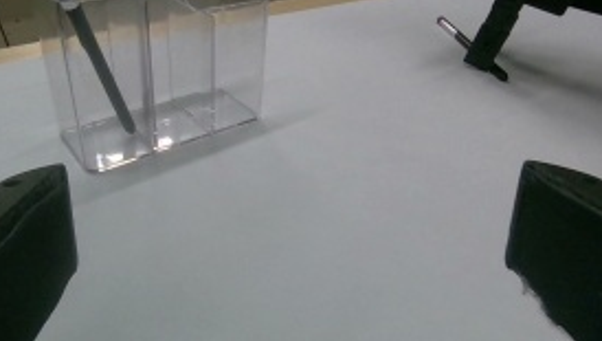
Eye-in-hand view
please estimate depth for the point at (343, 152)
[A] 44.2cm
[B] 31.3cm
[B]

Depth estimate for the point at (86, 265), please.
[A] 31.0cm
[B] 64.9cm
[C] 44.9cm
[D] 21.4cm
[D]

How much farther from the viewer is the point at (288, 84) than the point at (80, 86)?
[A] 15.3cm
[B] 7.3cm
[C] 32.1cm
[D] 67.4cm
[A]

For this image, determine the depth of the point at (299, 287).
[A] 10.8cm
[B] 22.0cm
[B]

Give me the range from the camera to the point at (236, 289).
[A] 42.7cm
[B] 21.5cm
[B]

